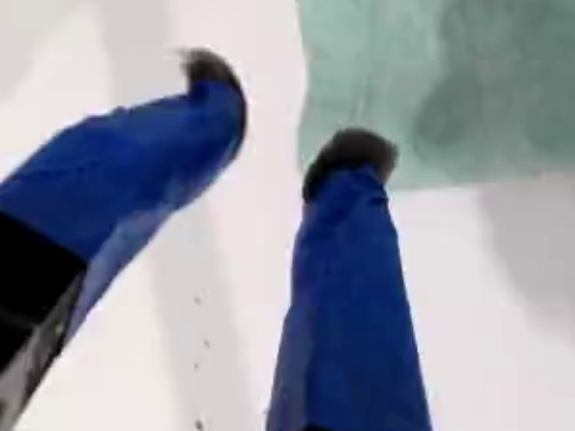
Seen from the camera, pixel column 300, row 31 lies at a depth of three hundred four millimetres.
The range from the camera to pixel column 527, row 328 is two hundred sixty-nine millimetres.
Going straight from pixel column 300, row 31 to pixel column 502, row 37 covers seventy-two millimetres.
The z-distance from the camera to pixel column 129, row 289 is three hundred seventy-nine millimetres.
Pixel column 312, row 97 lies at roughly three hundred millimetres from the camera.
